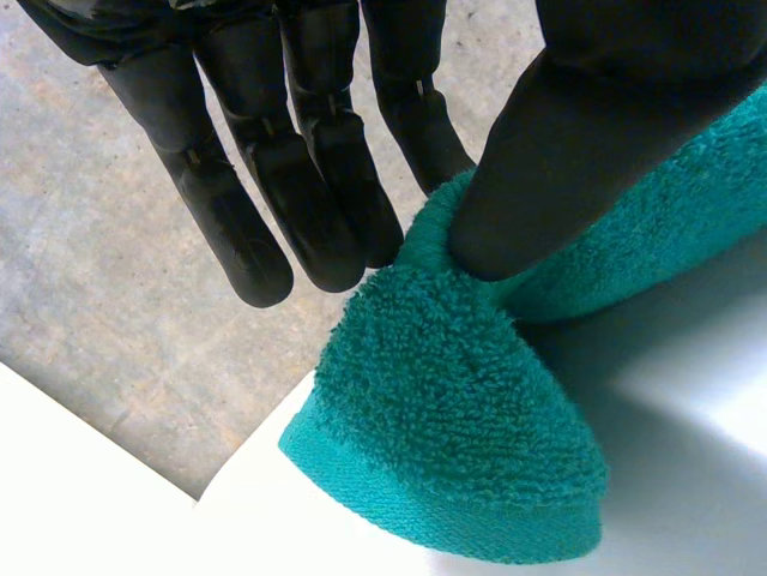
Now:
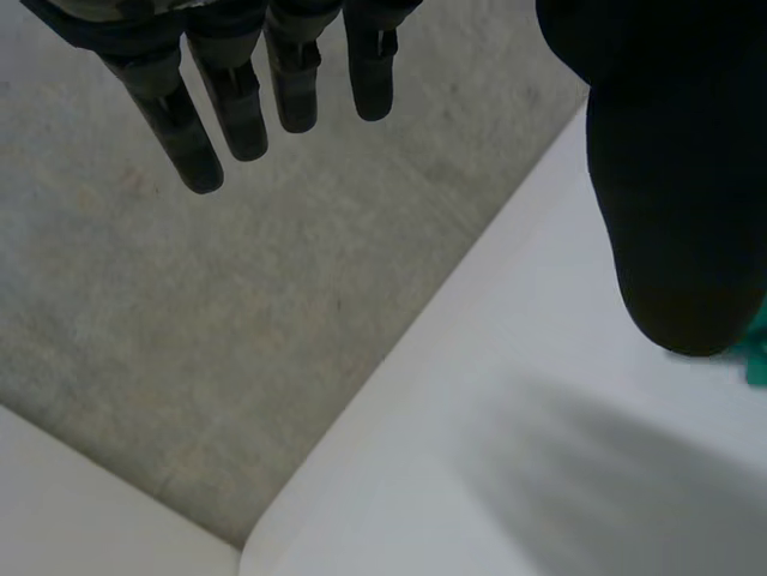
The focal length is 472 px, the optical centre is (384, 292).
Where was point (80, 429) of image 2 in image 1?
[29, 353]
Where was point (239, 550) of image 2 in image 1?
[195, 499]
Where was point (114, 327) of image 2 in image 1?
[73, 243]
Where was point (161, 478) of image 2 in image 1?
[115, 414]
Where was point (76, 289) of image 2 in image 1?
[31, 197]
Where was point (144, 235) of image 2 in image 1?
[113, 144]
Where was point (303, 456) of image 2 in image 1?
[274, 405]
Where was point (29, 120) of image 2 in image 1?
out of view
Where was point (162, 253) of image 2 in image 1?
[132, 166]
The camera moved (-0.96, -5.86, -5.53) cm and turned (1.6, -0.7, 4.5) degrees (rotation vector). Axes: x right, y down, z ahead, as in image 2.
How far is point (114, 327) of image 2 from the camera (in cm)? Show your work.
In image 1: (73, 243)
Lens distortion: small
With the camera's turn undone = (73, 243) rotated by (-1.6, 0.7, -4.5) degrees = (79, 281)
Parallax in y = 281 - 327 = -46 px
Pixels from centre = 281 - 292 = -11 px
Depth = (focal length · move down - pixels from centre · move ahead) / parallax = (472 · (-5.86) - (-11) · (-5.53)) / (-46) = (-2765.92 - 60.83) / (-46) = -2826.75 / (-46) = 61.5 cm
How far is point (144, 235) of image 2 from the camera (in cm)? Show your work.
In image 1: (113, 144)
Lens distortion: small
With the camera's turn undone = (113, 144) rotated by (-1.6, 0.7, -4.5) degrees = (113, 180)
Parallax in y = 180 - 235 = -55 px
Pixels from centre = 180 - 292 = -112 px
Depth = (focal length · move down - pixels from centre · move ahead) / parallax = (472 · (-5.86) - (-112) · (-5.53)) / (-55) = (-2765.92 - 619.36) / (-55) = -3385.28 / (-55) = 61.6 cm
